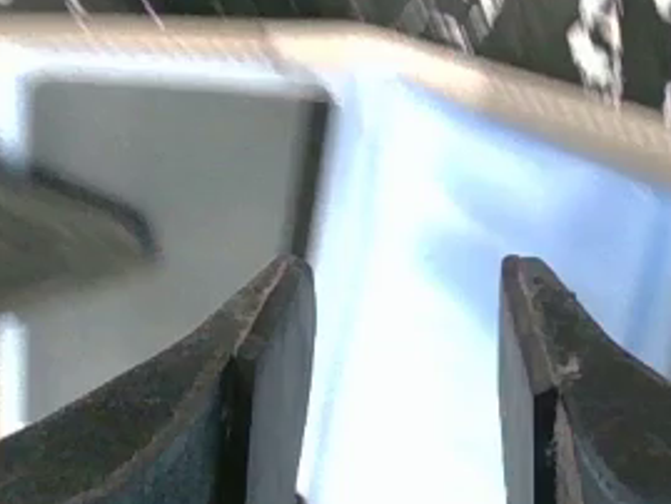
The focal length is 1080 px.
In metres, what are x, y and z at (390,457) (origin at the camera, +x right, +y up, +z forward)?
(0.011, -0.040, 0.218)

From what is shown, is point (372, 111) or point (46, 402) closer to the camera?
point (372, 111)

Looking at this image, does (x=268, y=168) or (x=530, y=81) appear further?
(x=268, y=168)

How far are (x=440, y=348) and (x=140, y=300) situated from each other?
2.41 inches

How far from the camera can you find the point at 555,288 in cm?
12.7

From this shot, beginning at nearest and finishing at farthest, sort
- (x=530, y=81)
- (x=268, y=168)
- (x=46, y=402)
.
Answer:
(x=530, y=81) < (x=268, y=168) < (x=46, y=402)

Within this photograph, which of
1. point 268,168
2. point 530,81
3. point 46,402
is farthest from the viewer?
point 46,402

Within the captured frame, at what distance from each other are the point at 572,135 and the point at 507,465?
5.5 centimetres

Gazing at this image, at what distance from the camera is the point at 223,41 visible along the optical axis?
0.677 feet

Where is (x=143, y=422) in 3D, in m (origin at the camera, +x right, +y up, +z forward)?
(-0.015, -0.014, 0.091)

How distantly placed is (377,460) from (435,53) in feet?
0.27

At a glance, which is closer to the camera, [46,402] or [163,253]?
[163,253]

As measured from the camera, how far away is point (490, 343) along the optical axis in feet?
0.64

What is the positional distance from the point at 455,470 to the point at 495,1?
0.298 ft

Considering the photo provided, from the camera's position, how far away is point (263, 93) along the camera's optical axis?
196mm

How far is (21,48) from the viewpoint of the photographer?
0.660 ft

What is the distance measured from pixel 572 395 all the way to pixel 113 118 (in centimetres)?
13.1

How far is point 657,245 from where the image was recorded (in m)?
0.18

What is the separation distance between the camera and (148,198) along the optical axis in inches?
8.26

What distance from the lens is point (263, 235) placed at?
211 millimetres

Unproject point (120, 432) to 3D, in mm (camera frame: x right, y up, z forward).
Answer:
(-16, -14, 89)

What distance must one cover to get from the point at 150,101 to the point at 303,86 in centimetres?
2.8

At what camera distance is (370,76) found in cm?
19.2
